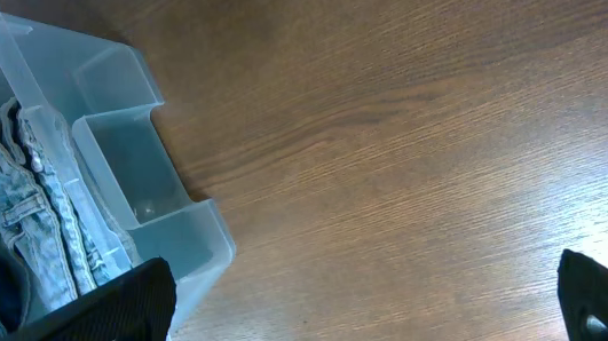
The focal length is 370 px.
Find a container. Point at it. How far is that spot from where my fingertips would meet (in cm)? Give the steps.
Where the fingertips would meet: at (349, 279), depth: about 9.5 cm
Container: at (74, 73), depth: about 36.5 cm
Ahead = object depth - fingertip depth = 36.5 - 9.5 = 27.0 cm
Right of the fingertips: about -27.3 cm
Down from the fingertips: about -10.3 cm
Straight-line distance = sqrt(ahead^2 + right^2 + down^2) = sqrt(27.0^2 + (-27.3)^2 + (-10.3)^2) = 39.8 cm
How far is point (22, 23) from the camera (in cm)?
24.2
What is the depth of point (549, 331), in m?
0.323
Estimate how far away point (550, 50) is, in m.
0.288
